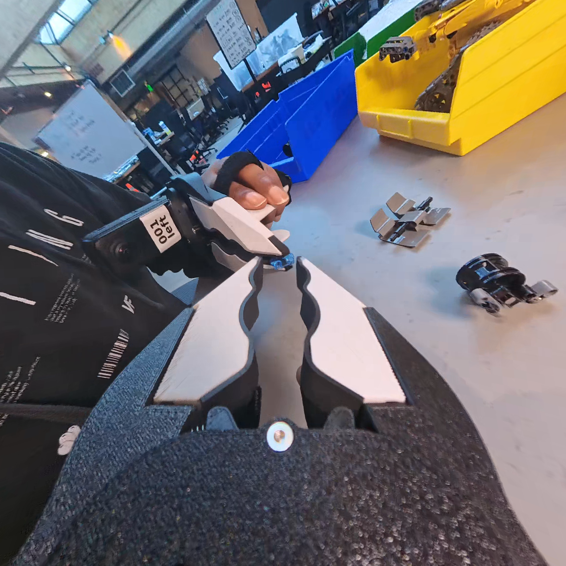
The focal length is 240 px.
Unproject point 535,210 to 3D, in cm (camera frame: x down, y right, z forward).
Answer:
(-5.8, 20.4, 19.2)

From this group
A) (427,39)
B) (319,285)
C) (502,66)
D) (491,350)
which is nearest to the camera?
(319,285)

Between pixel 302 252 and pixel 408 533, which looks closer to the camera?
pixel 408 533

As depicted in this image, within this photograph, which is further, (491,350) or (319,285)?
(491,350)

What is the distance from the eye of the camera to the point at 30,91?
4000 millimetres

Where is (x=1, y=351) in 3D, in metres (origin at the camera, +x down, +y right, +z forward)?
(0.047, -0.194, 0.163)

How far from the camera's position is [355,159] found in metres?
0.40

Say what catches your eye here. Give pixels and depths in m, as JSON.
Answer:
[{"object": "grey paddle assembly", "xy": [407, 219], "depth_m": 0.239}, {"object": "yellow bin", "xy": [490, 101], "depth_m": 0.237}, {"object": "blue bin", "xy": [312, 122], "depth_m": 0.421}, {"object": "black wheel assembly", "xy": [502, 283], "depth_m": 0.155}]

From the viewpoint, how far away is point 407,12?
0.43 m

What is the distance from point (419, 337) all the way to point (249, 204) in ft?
0.53

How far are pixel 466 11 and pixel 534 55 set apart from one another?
0.09 m

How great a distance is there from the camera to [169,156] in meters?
3.97

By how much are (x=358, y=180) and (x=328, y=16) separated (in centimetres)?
579.5

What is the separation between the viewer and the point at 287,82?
1.93 meters

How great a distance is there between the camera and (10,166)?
247 mm

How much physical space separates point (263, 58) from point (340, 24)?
2250mm

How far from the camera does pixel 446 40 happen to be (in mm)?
350

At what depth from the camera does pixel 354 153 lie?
0.42 meters
